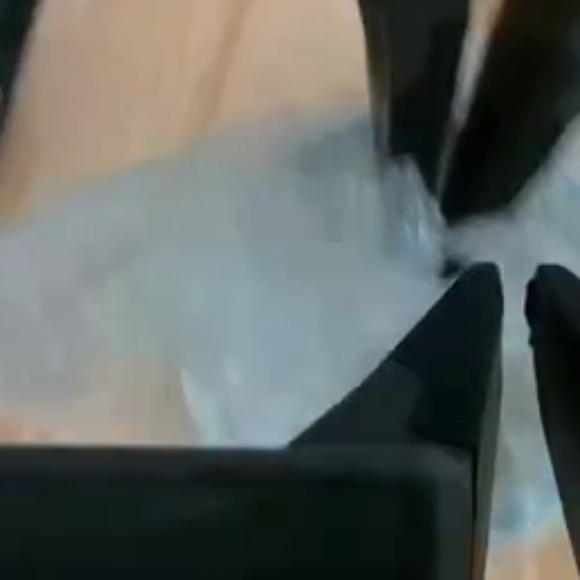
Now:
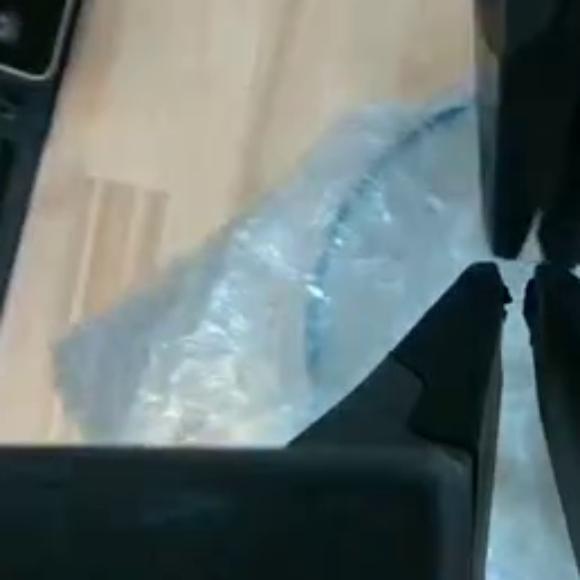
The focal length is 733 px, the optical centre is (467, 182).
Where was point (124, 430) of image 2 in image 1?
hidden
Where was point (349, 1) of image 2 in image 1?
[255, 123]
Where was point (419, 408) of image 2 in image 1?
on the gripper
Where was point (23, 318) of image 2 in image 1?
out of view
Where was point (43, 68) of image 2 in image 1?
out of view
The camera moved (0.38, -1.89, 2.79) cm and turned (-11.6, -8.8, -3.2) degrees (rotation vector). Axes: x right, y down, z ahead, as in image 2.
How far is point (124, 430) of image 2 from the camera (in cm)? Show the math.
In image 1: hidden, so can't triangulate
Depth by eye ≈ 20.7 cm
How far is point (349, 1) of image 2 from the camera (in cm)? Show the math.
In image 1: (255, 123)
Lens distortion: small
Corrected for the turn = (255, 123) rotated by (11.6, 8.8, 3.2) degrees = (375, -36)
Shift in y = -36 − 1 = -37 px
Pixels from centre = -36 − 182 = -218 px
Depth = (focal length × move down − pixels from centre × move ahead) / shift = (733 × (-1.89) − (-218) × 2.79) / (-37) = (-1385.37 − (-608.22)) / (-37) = -777.15 / (-37) = 21.0 cm
